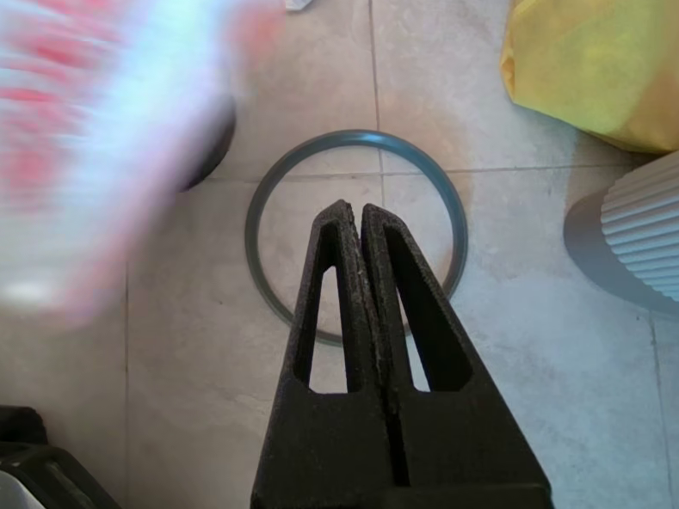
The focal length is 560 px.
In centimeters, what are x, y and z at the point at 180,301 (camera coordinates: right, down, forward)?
(-18.4, 5.4, 63.1)

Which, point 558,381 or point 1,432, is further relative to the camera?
point 558,381

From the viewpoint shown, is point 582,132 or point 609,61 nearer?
point 609,61

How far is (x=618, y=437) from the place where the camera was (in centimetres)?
63.5

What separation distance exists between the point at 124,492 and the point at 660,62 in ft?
2.257

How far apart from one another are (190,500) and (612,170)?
2.012 feet

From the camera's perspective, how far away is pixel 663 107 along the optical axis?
1.669 ft

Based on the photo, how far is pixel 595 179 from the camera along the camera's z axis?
2.166 feet

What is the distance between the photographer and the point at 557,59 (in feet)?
1.893

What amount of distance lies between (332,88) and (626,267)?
1.234 feet

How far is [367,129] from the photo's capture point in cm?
65.1

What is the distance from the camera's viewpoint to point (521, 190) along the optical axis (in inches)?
25.84

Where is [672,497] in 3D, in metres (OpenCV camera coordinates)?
(0.369, 0.270, 0.631)

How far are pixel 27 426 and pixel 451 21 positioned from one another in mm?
658

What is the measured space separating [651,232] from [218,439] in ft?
1.588

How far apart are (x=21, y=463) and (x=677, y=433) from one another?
65.9 centimetres

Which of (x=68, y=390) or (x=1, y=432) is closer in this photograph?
(x=1, y=432)

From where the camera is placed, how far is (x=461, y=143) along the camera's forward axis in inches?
25.93

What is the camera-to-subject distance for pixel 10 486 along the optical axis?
14.53 inches

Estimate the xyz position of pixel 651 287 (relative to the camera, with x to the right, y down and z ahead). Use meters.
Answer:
(0.311, 0.033, 0.564)

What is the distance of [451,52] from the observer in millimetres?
666
